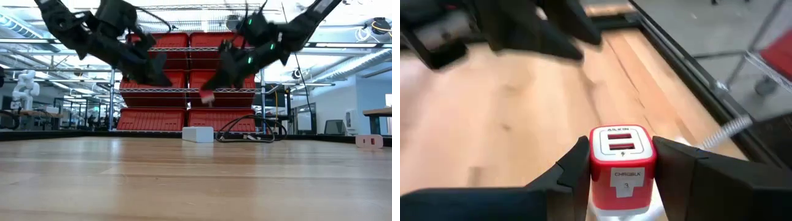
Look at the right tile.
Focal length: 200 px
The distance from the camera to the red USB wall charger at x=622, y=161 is 9 centimeters.
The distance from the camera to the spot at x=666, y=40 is 46 centimeters.
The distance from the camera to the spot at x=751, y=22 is 233 centimeters.
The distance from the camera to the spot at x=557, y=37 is 15 centimeters.
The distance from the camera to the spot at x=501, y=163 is 26 centimeters.
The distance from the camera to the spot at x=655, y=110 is 33 centimeters.
